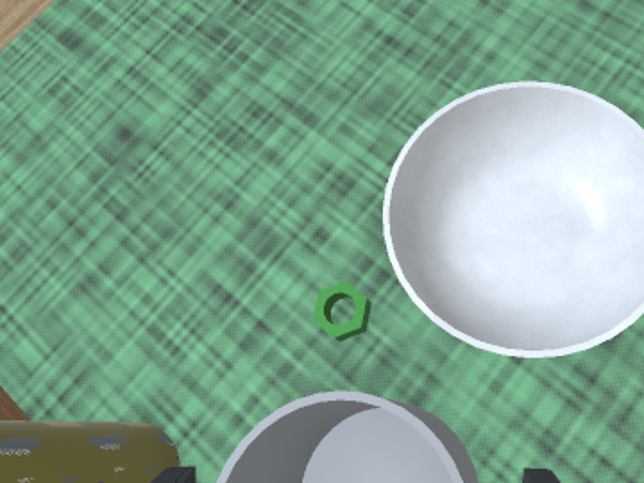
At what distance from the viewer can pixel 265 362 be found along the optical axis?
0.32m

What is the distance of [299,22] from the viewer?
0.38 meters

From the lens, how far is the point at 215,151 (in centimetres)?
36.6

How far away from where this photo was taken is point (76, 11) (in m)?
0.43

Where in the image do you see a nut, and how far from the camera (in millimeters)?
(330,301), 310 millimeters

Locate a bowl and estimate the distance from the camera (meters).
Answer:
(532, 219), 0.297 meters

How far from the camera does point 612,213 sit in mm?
279

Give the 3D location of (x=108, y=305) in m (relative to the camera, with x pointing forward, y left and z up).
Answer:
(0.354, 0.117, -0.035)

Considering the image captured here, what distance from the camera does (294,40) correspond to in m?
0.38

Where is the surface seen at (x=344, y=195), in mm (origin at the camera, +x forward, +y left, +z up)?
(334, -13, 26)

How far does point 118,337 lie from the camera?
34.6cm

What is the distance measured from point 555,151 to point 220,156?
0.638ft

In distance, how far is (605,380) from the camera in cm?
26.8
